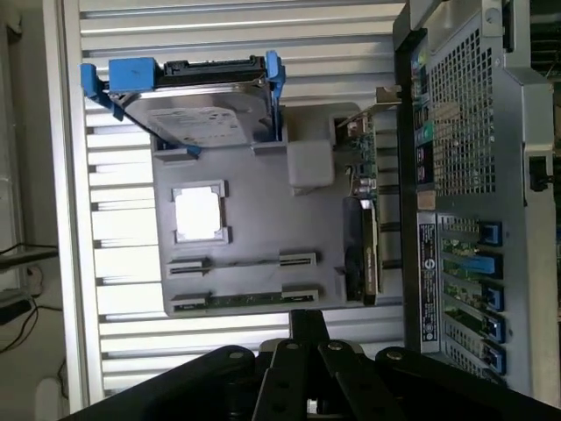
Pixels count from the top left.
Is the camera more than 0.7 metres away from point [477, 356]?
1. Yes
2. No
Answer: 2
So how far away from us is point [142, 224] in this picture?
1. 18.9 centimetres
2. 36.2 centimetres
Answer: 2
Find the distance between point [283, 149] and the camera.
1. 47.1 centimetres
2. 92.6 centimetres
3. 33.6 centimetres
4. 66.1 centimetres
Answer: 3
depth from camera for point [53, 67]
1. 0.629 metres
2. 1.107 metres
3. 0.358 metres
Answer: 3
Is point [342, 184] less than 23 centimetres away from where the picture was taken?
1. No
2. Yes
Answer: 1
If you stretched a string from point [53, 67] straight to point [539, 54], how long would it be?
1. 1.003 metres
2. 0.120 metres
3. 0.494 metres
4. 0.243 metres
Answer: 3
